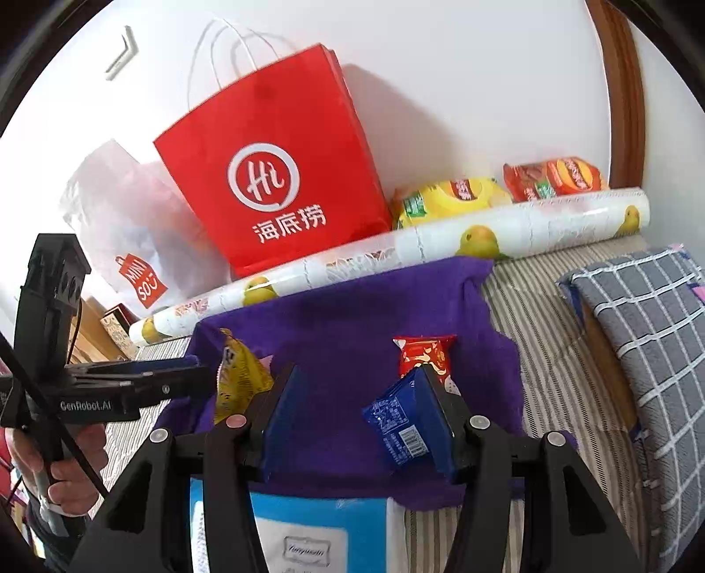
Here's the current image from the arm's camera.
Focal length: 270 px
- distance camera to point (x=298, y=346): 28 centimeters
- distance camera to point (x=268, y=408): 8 centimeters
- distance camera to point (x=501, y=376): 16 centimeters
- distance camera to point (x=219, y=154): 24 centimeters
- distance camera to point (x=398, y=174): 37 centimeters
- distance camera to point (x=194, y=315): 33 centimeters
